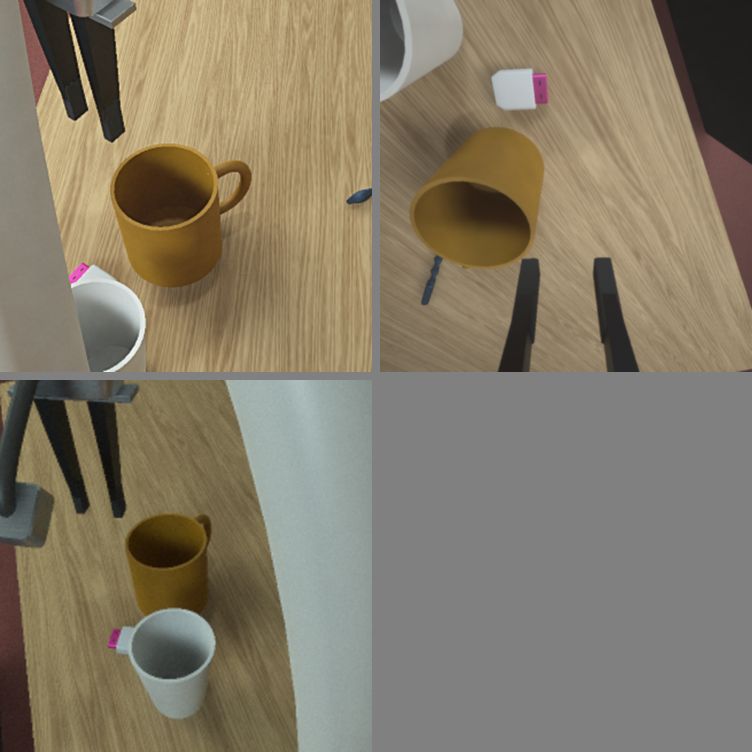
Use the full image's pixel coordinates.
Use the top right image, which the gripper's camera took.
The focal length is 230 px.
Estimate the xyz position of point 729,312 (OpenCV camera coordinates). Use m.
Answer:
(0.261, 0.201, 0.380)

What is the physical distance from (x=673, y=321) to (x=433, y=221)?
1.351 ft

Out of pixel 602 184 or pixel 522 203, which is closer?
pixel 522 203

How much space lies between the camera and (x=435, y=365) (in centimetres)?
49.7

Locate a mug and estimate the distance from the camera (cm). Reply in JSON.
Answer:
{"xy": [481, 210], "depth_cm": 23.0}

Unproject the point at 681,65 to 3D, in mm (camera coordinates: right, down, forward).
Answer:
(498, -520, 1015)

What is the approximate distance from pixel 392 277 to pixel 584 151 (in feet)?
1.096

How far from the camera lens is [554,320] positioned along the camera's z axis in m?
0.395

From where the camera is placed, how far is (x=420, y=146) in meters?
0.221

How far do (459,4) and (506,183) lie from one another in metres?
0.133

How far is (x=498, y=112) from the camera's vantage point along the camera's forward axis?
0.204 metres

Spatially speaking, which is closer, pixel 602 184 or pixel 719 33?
pixel 602 184

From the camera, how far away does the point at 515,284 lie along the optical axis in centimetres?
34.1

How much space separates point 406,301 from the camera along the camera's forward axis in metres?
0.365

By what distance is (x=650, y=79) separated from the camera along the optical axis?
191mm

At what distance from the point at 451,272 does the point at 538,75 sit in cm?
28.9

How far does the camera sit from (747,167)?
1292mm

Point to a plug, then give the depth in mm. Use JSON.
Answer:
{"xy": [519, 89], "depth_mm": 183}
